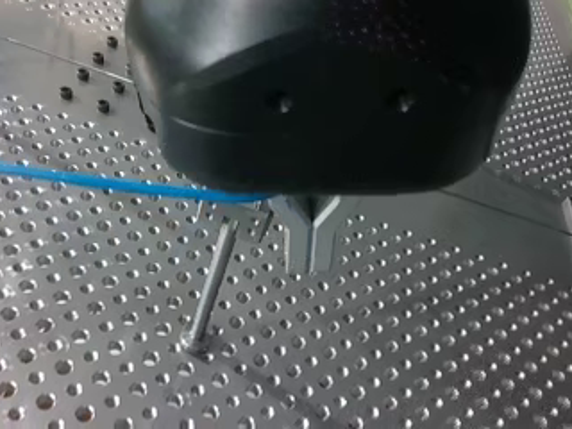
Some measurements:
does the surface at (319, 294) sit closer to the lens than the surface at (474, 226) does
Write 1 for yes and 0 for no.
1
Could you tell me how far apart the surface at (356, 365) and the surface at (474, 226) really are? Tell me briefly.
The distance is about 0.191 metres.
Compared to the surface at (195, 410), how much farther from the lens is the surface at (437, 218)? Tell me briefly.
Depth difference is 0.169 metres.
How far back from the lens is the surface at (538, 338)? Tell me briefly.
It's roughly 0.390 metres from the lens.
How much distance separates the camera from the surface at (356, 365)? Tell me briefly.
0.331 metres.
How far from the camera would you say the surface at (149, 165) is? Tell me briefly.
Its depth is about 0.398 metres.
